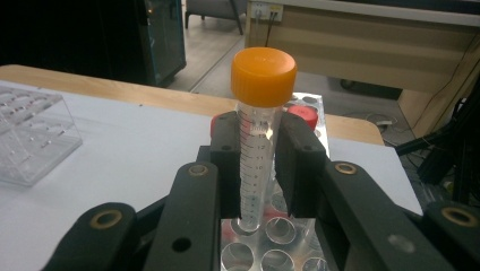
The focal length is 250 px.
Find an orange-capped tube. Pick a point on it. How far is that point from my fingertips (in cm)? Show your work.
Where the fingertips would meet: at (259, 149), depth: about 11.2 cm
Orange-capped tube: at (264, 66), depth: about 7.8 cm
Ahead = object depth - fingertip depth = 7.8 - 11.2 = -3.4 cm
Right of the fingertips: about -0.1 cm
Down from the fingertips: about -2.9 cm
Straight-line distance = sqrt(ahead^2 + right^2 + down^2) = sqrt((-3.4)^2 + (-0.1)^2 + (-2.9)^2) = 4.5 cm
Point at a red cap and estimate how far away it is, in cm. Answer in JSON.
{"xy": [310, 114], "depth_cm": 16.2}
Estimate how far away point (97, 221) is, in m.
0.057
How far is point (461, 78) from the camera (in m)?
1.220
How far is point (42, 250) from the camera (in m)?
0.213
